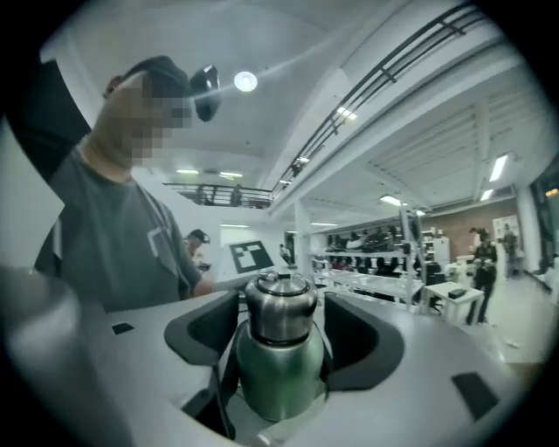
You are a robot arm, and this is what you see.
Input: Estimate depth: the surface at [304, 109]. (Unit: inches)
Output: ~121.2 in.
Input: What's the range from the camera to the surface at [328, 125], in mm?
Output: ~2384 mm.
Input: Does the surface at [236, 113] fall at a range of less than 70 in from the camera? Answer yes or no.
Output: No.
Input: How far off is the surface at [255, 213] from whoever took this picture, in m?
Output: ~5.589 m.
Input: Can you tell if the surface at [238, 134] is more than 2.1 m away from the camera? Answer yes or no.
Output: Yes.
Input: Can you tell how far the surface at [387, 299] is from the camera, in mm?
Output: ~1793 mm.
